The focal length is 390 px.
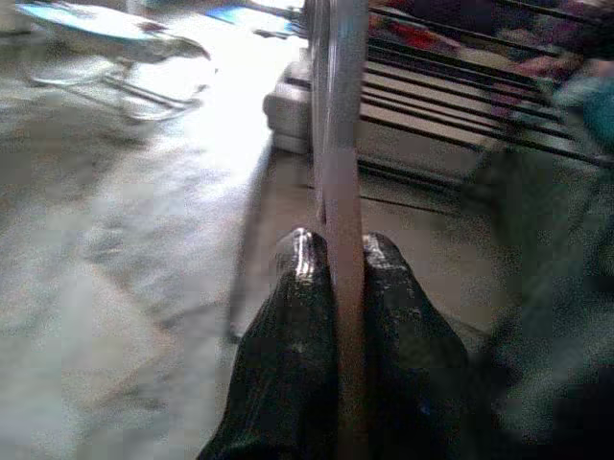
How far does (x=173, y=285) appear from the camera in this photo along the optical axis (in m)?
0.91

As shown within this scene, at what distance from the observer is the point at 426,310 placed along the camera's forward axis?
0.07m

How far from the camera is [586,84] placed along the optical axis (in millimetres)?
970

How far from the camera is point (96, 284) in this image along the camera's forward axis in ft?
2.89

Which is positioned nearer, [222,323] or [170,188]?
[222,323]

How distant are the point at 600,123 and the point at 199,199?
104.3 cm

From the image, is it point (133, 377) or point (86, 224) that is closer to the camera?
point (133, 377)

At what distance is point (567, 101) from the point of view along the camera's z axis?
1012 mm

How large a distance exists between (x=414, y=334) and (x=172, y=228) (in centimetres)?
103.6

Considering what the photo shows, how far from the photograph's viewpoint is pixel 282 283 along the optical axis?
71mm

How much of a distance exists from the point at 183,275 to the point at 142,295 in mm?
101

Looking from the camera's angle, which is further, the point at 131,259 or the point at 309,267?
the point at 131,259

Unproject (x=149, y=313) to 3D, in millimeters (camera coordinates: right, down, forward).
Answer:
(-347, 190, 851)

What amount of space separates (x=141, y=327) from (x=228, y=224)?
35.9cm

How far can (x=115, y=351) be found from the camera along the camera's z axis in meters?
0.79

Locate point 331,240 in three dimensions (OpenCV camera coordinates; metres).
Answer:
(0.005, 0.003, 0.077)

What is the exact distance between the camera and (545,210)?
94.3 centimetres
